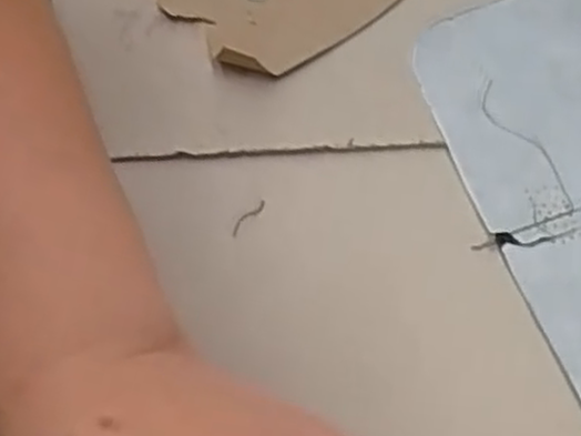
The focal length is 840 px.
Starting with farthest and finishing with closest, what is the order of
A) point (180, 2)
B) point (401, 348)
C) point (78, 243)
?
point (180, 2) → point (401, 348) → point (78, 243)

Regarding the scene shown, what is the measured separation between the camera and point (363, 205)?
1.075 ft

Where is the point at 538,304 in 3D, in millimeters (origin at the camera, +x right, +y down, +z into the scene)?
(91, 33, 302)

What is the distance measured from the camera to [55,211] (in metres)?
0.274

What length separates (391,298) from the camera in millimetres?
309

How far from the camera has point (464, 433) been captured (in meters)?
0.282

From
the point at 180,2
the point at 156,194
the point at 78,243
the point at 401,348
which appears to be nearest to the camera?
the point at 78,243

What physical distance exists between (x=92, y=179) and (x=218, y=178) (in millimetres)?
59

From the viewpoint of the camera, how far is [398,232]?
321 mm

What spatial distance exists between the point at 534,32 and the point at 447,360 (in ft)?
0.495

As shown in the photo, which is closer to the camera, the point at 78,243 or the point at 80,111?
the point at 78,243

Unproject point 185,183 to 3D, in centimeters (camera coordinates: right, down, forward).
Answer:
(-3.8, -1.3, 33.6)

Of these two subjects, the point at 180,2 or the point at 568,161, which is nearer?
the point at 568,161

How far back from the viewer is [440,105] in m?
0.339

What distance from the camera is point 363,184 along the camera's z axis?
13.09 inches

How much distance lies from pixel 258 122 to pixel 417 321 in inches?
4.06

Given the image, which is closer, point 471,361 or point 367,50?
point 471,361

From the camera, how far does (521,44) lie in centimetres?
34.8

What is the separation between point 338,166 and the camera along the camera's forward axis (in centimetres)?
33.7

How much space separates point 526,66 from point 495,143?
4.0 cm

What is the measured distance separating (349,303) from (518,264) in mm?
65

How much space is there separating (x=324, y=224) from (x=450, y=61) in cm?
9.0

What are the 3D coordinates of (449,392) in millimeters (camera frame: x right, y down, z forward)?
(55, 61, 289)
